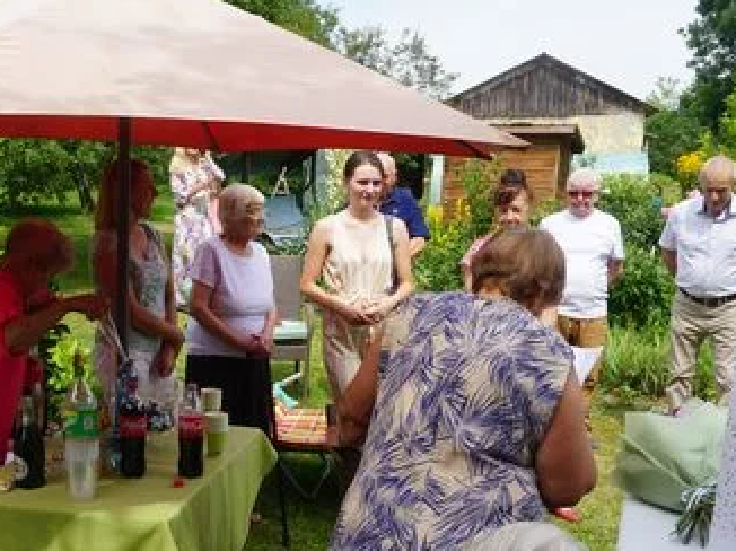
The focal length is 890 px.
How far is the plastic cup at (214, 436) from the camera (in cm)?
338.1
